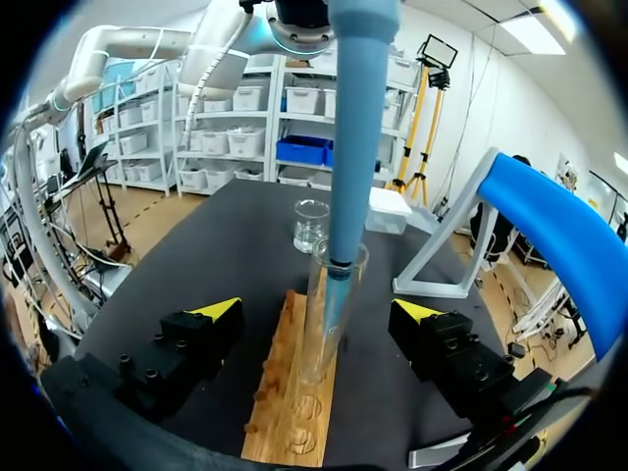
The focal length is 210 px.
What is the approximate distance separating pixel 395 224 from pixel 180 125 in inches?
106.61

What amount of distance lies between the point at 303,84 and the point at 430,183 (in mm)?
1801

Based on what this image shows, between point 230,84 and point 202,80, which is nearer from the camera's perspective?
point 202,80

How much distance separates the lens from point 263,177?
194.5 centimetres

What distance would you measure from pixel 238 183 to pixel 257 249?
0.348 meters

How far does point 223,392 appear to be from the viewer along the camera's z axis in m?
0.160

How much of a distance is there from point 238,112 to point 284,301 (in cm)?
184.0

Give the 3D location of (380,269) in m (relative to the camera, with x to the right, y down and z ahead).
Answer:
(0.117, 0.076, 0.375)

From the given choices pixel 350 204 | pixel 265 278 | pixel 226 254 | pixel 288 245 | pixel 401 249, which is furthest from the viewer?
pixel 401 249

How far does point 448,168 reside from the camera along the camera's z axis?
2043mm

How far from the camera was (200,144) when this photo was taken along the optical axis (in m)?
1.791

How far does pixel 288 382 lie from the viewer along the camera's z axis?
12.5cm

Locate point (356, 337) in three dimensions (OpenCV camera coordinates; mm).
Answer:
(52, 147, 252)

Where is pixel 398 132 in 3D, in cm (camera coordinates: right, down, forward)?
(67.4, -80.5, 150.7)

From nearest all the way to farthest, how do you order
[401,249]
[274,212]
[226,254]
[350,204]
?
[350,204] < [226,254] < [401,249] < [274,212]

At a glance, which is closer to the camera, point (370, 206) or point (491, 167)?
point (491, 167)

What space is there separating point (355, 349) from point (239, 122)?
2.414m

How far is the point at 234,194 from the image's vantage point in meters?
0.561

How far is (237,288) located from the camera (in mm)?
295

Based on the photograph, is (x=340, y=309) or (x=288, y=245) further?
(x=288, y=245)

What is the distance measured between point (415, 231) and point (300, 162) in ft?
4.584

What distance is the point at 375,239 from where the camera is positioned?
1.493 feet

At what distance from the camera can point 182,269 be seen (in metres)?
0.303
